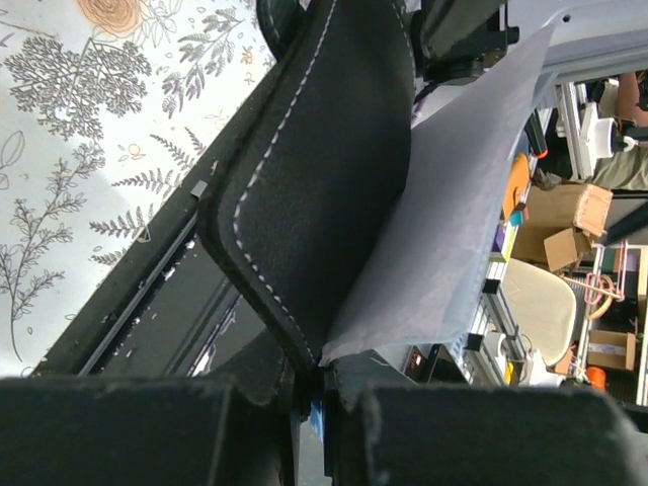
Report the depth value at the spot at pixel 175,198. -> That's 0.309 m.
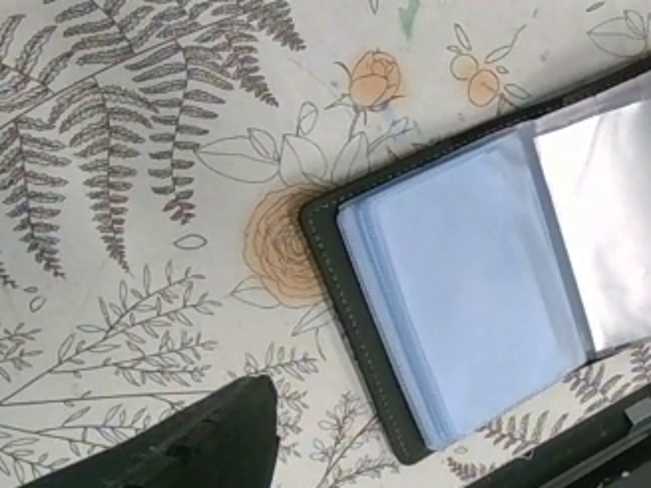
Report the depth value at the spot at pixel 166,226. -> That's 0.275 m.
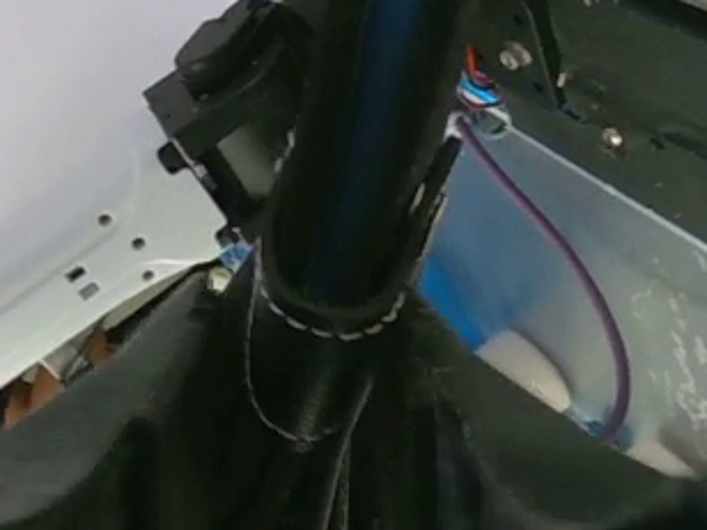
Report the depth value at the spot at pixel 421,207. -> That's 0.117 m.
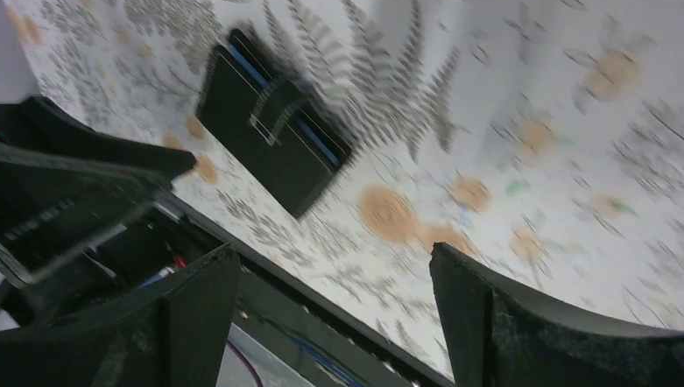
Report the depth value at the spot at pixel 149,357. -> That's 0.077 m.
